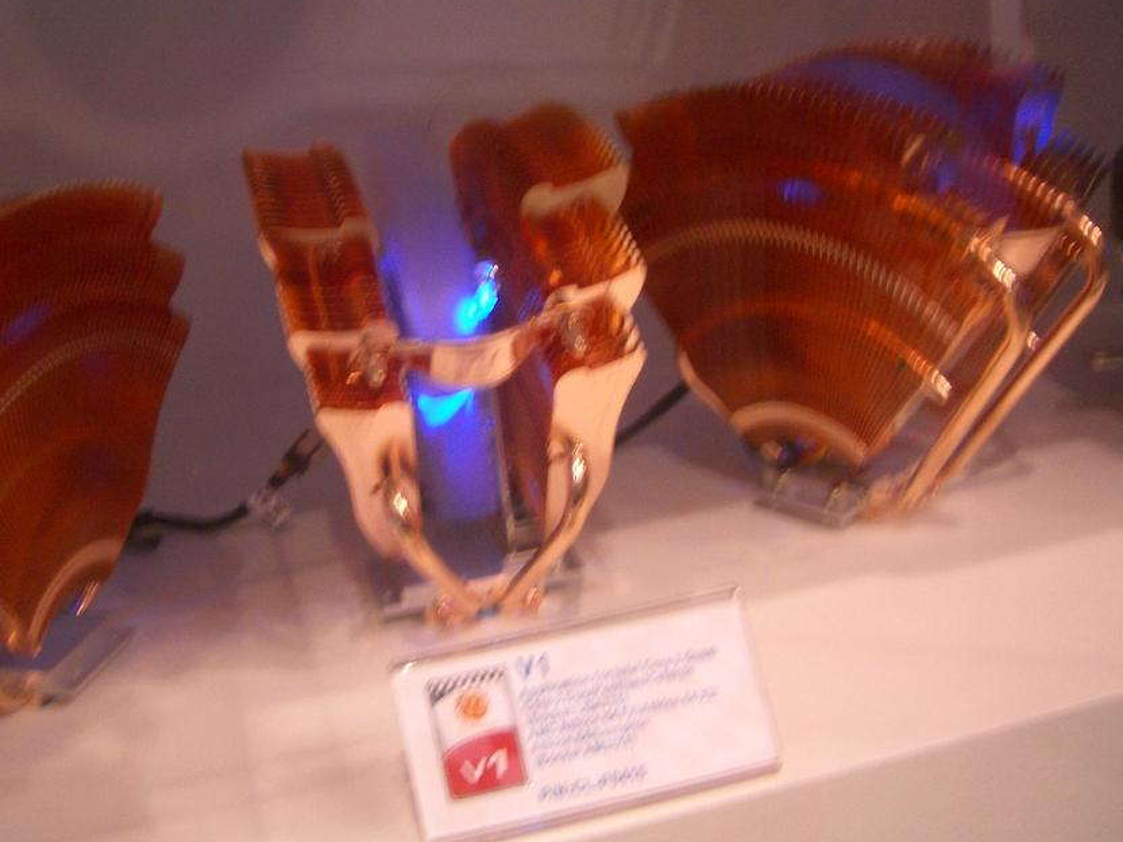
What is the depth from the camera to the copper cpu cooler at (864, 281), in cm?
43.9
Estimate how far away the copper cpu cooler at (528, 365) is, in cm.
40.8
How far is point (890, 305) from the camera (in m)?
0.393
